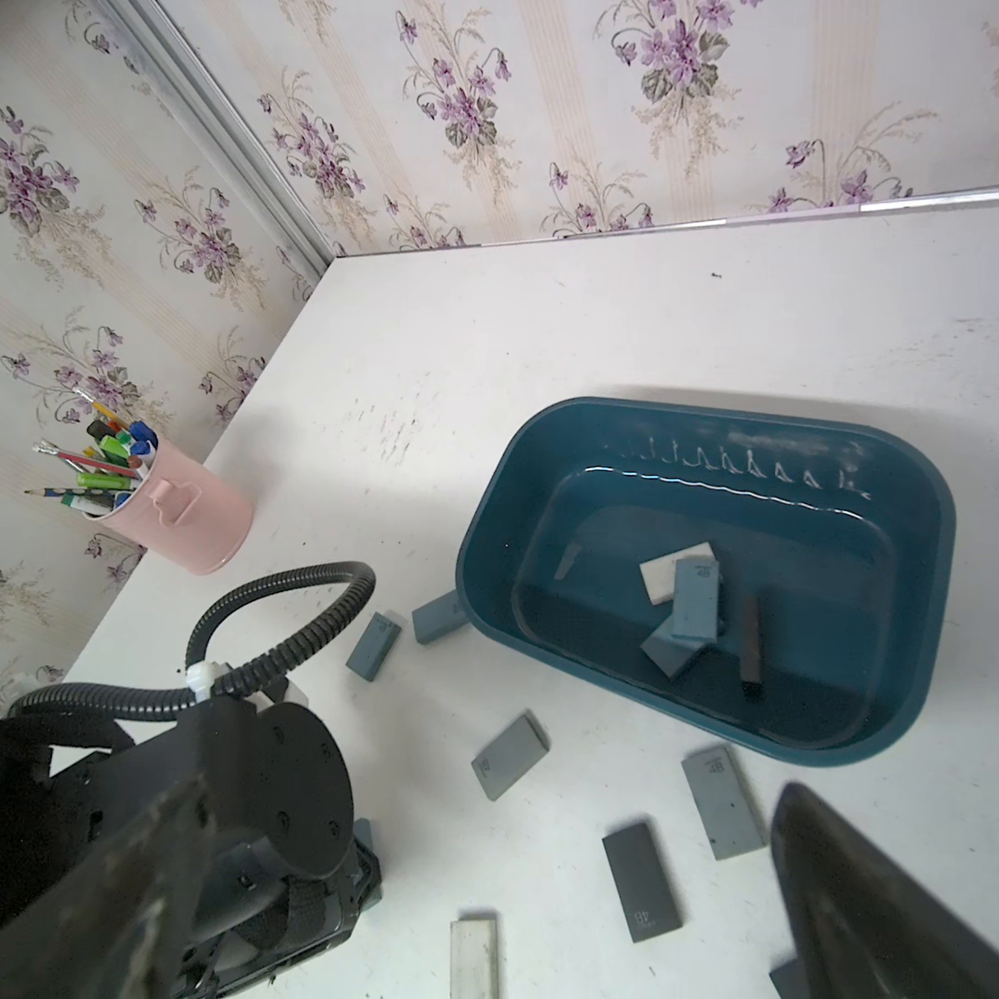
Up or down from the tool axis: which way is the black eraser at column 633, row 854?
down

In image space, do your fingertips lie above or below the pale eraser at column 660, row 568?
below

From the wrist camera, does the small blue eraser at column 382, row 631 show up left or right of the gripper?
left

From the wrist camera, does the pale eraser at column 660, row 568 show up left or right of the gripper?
right

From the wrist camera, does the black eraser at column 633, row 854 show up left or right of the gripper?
right

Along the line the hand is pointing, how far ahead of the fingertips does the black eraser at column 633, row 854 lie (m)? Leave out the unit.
0.123

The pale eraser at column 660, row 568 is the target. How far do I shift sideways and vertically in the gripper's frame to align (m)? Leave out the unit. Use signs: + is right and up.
0.113, -0.112

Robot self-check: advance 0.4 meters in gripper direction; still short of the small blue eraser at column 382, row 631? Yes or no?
no

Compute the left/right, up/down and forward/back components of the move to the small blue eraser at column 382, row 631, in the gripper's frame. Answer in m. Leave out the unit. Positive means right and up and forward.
-0.077, -0.195, 0.282

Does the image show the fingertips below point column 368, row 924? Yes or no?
no

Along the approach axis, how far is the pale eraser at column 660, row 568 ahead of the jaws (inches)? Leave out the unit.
9.4

